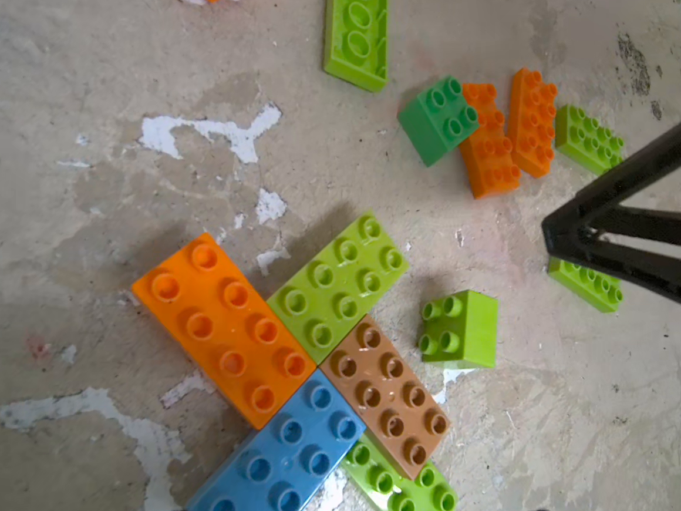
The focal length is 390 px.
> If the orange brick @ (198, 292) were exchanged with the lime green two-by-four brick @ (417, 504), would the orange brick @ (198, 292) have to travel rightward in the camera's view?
yes
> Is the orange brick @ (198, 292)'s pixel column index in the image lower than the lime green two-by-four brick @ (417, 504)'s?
yes
